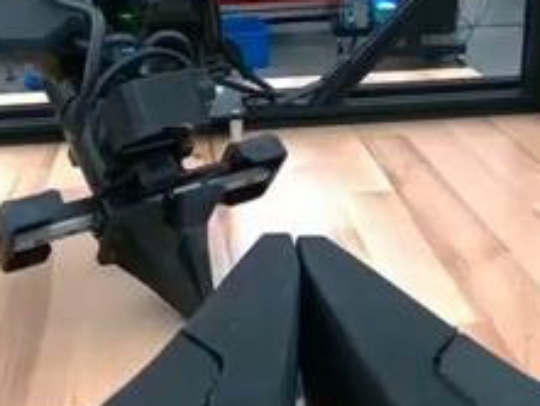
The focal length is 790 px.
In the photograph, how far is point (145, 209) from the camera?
452 mm

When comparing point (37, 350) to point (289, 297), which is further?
point (37, 350)

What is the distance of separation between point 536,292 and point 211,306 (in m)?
0.436

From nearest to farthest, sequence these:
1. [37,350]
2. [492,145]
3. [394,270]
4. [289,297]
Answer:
[289,297], [37,350], [394,270], [492,145]

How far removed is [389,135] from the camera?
2.430 feet

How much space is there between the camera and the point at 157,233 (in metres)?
0.454

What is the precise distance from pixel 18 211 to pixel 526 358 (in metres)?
0.288

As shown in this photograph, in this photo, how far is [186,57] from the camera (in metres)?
0.465

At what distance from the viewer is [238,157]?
0.515 metres

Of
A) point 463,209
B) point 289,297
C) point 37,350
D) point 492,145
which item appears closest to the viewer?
point 289,297

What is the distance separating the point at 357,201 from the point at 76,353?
0.259m

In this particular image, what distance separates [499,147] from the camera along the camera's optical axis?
2.326 ft

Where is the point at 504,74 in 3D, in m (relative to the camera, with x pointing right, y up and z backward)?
(0.250, 0.138, -0.852)

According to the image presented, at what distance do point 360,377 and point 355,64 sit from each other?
71.5 centimetres

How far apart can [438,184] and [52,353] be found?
0.337 meters

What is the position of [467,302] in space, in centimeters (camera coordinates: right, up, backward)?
(11.5, -5.7, -47.7)

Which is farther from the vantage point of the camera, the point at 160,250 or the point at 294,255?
the point at 160,250

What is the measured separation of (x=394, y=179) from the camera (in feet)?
2.124

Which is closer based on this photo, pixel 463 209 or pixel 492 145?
pixel 463 209

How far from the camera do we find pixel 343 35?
3752 millimetres

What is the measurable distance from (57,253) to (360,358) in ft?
1.613

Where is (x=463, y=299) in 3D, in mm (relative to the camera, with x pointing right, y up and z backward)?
(113, -56, -480)

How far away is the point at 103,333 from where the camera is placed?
0.450 m
